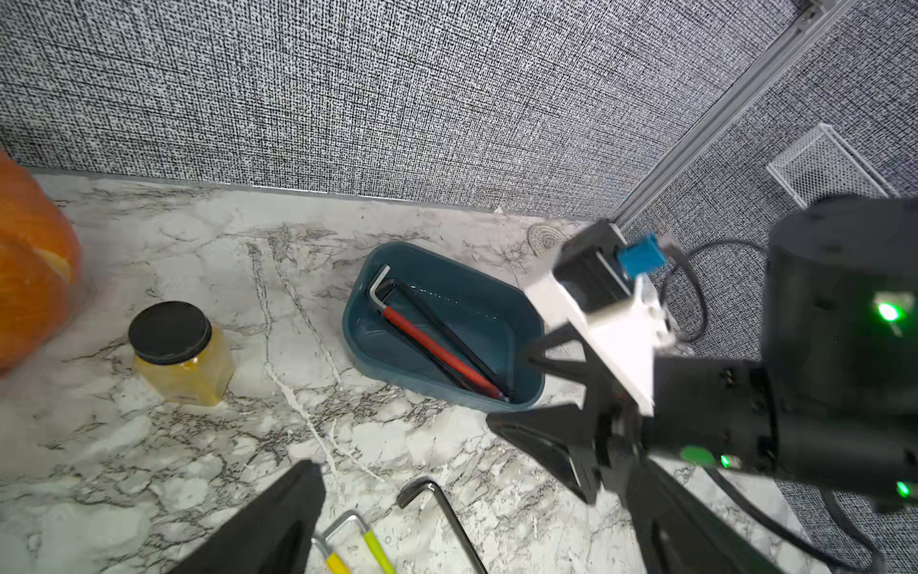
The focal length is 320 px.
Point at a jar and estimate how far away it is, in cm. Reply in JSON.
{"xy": [183, 359], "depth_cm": 22.7}
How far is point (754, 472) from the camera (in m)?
0.154
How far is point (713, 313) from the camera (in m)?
0.667
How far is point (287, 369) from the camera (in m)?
0.336
